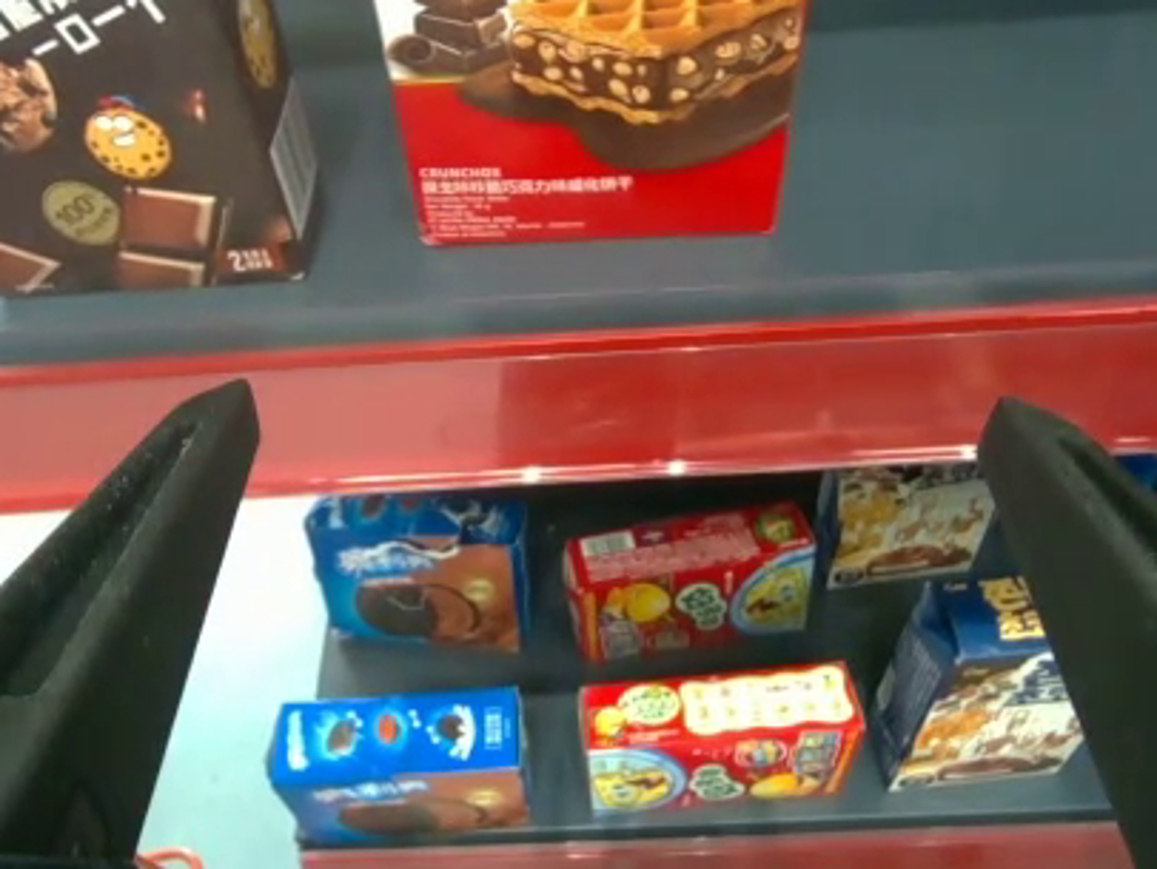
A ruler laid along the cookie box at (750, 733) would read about 12.6cm.
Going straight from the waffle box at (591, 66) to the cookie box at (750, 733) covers 32.5cm.
